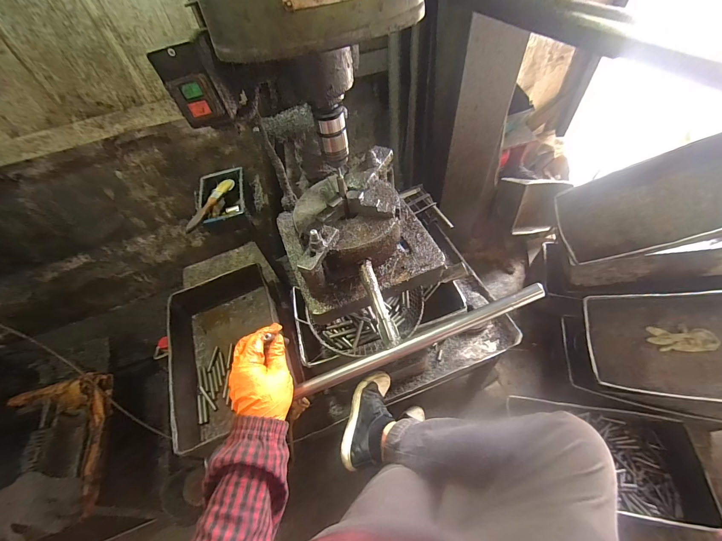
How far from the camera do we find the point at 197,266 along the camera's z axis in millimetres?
1166

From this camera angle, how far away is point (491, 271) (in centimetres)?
172.3

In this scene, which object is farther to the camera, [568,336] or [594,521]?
[568,336]

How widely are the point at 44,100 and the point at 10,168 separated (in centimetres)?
32.6

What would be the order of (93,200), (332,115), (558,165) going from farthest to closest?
(558,165), (93,200), (332,115)

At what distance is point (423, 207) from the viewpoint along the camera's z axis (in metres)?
1.128

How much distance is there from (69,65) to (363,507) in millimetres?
1420

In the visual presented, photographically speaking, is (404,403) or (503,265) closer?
(404,403)

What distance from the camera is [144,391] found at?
4.962ft

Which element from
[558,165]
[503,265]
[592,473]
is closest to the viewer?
[592,473]

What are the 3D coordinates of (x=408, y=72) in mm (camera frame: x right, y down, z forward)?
(187, -787, 1251)

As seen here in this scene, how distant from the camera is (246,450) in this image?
374 mm

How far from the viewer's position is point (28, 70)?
93.6 cm

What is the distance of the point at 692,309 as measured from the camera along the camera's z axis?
1146 mm

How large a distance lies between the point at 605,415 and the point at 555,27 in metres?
1.499

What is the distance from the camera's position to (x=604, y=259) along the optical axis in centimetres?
135.4

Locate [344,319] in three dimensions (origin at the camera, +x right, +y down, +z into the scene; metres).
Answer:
(-0.047, 0.136, 0.870)

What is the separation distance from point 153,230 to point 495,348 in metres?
1.623

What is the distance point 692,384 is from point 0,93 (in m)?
2.432

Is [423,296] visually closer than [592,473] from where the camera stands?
No

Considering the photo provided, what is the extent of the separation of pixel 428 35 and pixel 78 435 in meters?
1.798

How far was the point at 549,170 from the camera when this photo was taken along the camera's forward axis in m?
2.129

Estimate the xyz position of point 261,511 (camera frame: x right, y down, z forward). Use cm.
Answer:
(-11.5, 28.0, 36.5)
